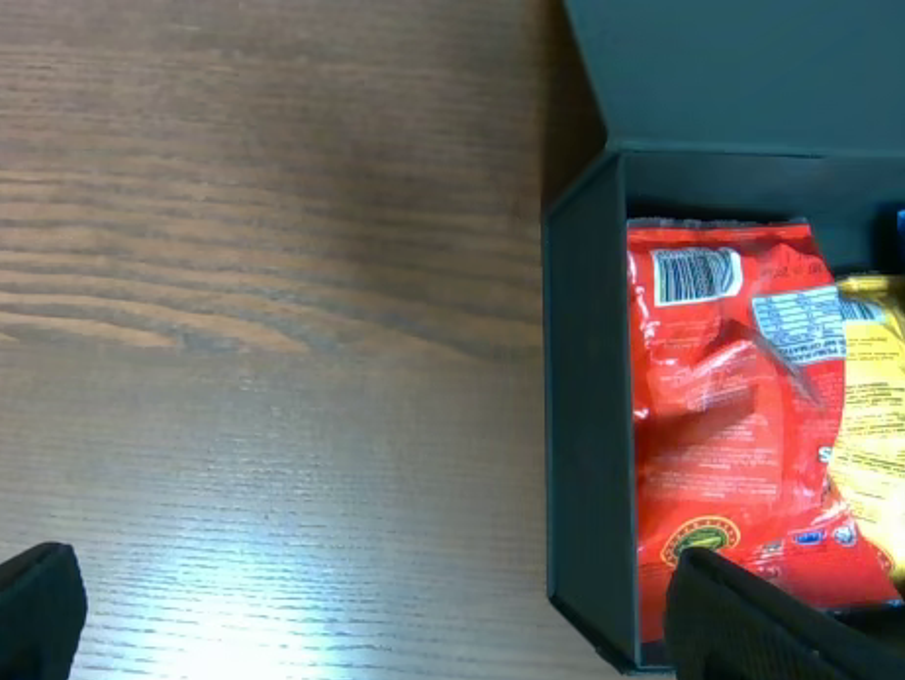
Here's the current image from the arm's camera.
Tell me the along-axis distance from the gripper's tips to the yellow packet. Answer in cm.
13.8 centimetres
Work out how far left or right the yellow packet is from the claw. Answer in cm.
right by 20.7 centimetres
